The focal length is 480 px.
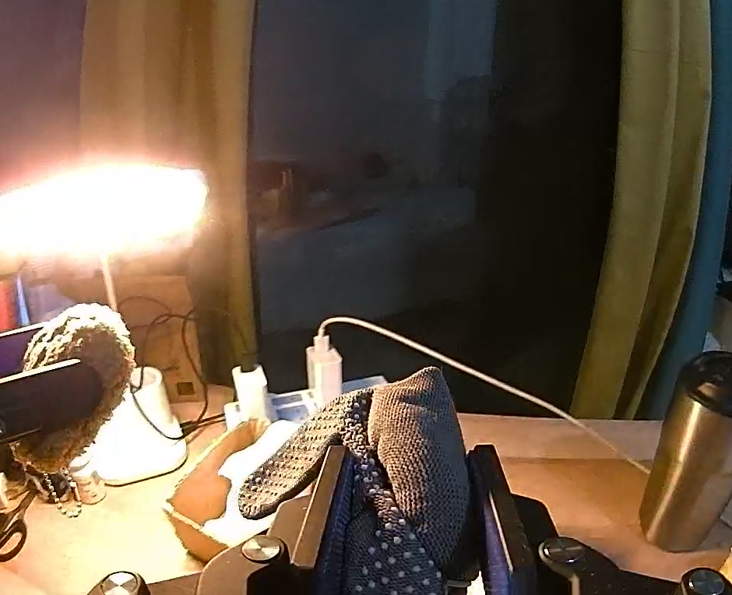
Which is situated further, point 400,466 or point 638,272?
point 638,272

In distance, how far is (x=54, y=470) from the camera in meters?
0.13

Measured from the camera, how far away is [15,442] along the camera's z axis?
0.11m

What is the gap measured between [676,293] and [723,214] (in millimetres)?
211

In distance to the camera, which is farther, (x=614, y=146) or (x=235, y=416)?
(x=614, y=146)

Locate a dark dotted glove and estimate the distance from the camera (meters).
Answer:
[395, 525], 0.092 meters

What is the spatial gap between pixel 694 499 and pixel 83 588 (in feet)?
1.63

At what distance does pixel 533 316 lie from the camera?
0.92 metres

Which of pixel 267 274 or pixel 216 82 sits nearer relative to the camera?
pixel 216 82

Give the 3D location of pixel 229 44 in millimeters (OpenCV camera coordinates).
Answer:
(-164, -296, 489)

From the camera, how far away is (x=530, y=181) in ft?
2.73

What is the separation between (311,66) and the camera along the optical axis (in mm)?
713

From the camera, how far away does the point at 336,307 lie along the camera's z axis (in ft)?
2.78

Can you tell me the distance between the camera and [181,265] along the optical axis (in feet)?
1.73

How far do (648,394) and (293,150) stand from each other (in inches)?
35.45

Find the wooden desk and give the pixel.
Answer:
(27, 571)

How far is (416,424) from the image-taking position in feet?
0.39

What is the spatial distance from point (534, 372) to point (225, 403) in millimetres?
673

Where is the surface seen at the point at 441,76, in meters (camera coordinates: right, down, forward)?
(0.123, -0.382, 0.757)

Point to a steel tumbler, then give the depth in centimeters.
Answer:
(696,446), 27.7 centimeters

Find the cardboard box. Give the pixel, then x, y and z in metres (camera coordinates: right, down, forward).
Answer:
(205, 502), at (-0.137, 0.167, 0.358)
